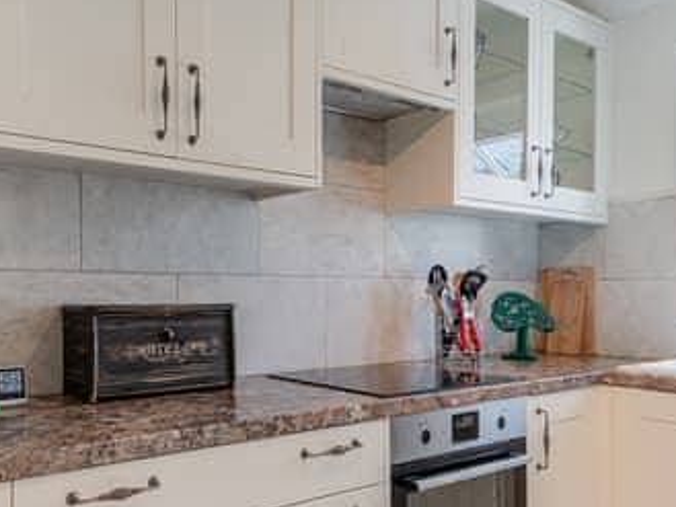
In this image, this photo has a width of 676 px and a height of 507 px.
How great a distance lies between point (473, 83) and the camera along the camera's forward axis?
7.16 feet

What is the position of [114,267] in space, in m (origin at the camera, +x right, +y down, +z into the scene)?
(-0.59, 0.04, 1.63)

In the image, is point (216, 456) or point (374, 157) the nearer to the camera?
point (216, 456)

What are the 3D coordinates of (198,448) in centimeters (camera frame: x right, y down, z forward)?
(-26, 36, 113)

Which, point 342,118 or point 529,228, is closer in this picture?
point 342,118

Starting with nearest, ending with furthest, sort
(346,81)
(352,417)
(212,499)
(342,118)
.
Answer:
(212,499) → (352,417) → (346,81) → (342,118)

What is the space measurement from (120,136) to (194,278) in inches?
20.9

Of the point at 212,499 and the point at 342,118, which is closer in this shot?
the point at 212,499

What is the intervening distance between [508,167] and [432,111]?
350 millimetres

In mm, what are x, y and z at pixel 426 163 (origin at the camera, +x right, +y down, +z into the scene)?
(271, -284, 2179)

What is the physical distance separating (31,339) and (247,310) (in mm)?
637

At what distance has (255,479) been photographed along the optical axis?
48.0 inches

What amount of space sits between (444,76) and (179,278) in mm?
1009

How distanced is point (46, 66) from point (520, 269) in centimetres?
210

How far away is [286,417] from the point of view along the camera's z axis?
4.18ft

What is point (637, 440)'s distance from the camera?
2024 mm

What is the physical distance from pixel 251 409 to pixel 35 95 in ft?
2.56

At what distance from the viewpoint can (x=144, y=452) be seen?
106cm

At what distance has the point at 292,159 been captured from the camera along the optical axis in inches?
65.4

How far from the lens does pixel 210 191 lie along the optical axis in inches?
72.5

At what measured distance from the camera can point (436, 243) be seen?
247 centimetres

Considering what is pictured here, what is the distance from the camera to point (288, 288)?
6.57ft

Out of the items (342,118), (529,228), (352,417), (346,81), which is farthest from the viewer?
(529,228)
